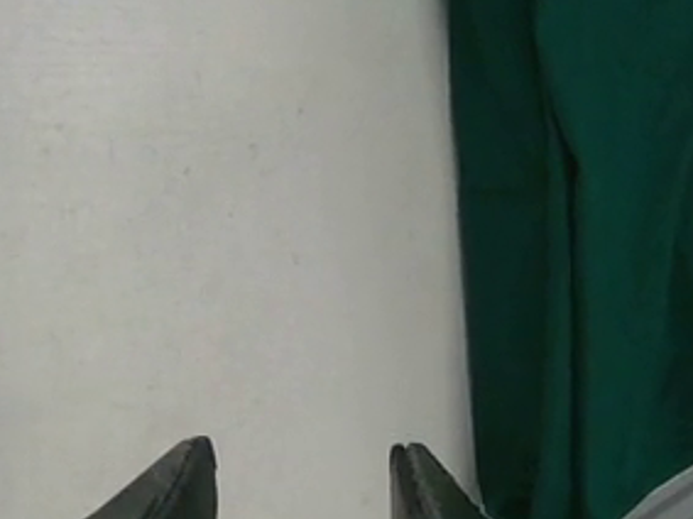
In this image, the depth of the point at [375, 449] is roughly 49 centimetres.
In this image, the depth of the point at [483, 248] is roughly 52 centimetres.
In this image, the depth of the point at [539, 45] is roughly 45 centimetres.
